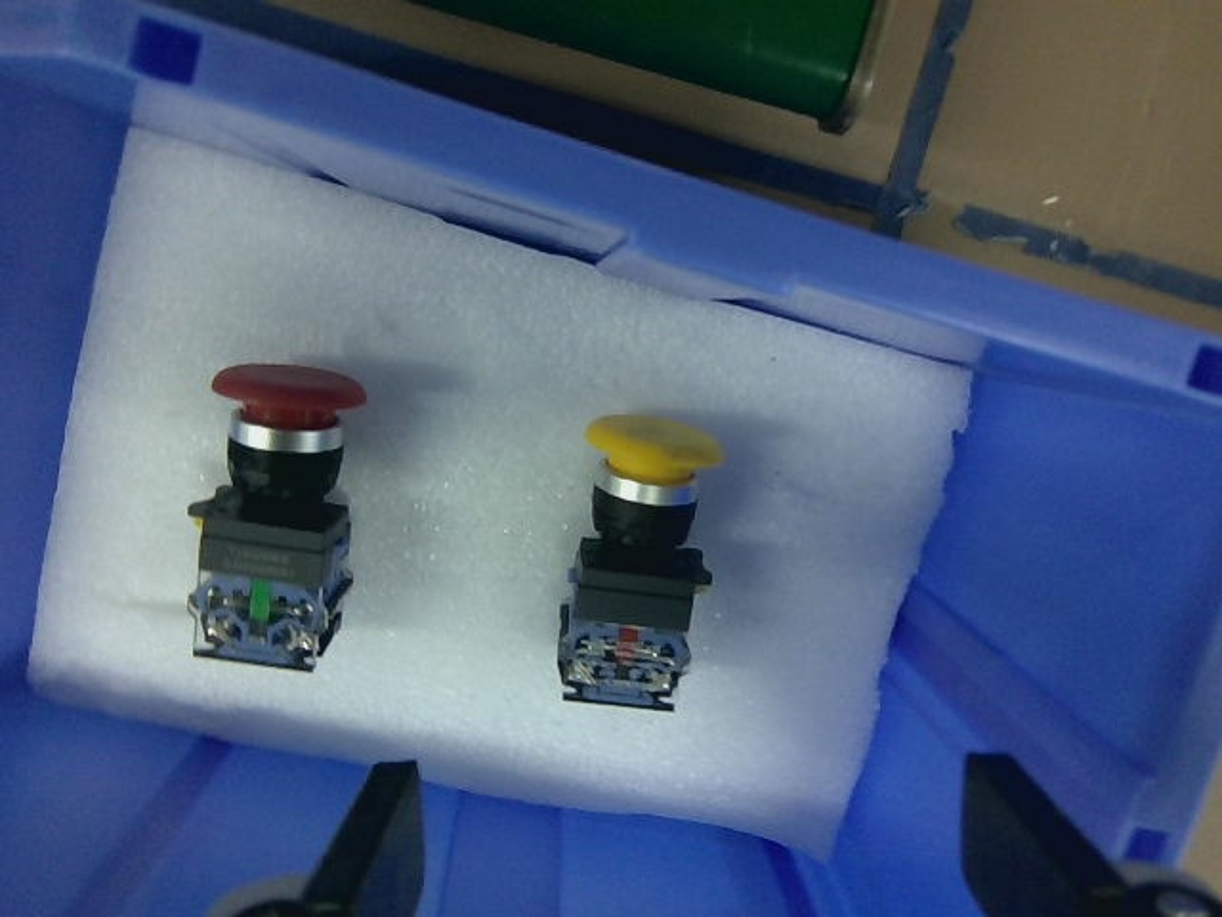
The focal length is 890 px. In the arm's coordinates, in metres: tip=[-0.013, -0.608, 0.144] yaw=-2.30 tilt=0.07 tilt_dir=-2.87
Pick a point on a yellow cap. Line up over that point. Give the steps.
Yellow cap: at (652, 449)
Where the gripper would land: (645, 623)
Error right in the image ≈ 0.002 m
Error up in the image ≈ 0.049 m
Image right, in the arm's axes = (cos(yaw), sin(yaw)) = (cos(-2.30), sin(-2.30)) = (-0.666, -0.746)
Image up, in the arm's axes = (-sin(yaw), cos(yaw)) = (0.746, -0.666)
Move = error right · image right + error up · image up = 0.002 · (-0.666, -0.746) + 0.049 · (0.746, -0.666) = (0.035, -0.034) m
New position = tip + move = (-0.013, -0.608) + (0.035, -0.034) = (0.022, -0.642) m
Distance to move = √(0.035² + (-0.034)²) = 0.049 m
Lined up already (within 0.02 m)? 0.049 ≥ 0.02, so no
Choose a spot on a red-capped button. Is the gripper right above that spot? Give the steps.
Red-capped button: at (281, 396)
Where the gripper would land: (645, 623)
Error right in the image ≈ -0.093 m
Error up in the image ≈ 0.065 m
Image right, in the arm's axes = (cos(yaw), sin(yaw)) = (cos(-2.30), sin(-2.30)) = (-0.666, -0.746)
Image up, in the arm's axes = (-sin(yaw), cos(yaw)) = (0.746, -0.666)
Move = error right · image right + error up · image up = -0.093 · (-0.666, -0.746) + 0.065 · (0.746, -0.666) = (0.110, 0.026) m
New position = tip + move = (-0.013, -0.608) + (0.110, 0.026) = (0.097, -0.582) m
Distance to move = √(0.110² + 0.026²) = 0.113 m
Lined up (within 0.02 m)? 0.113 ≥ 0.02, so no
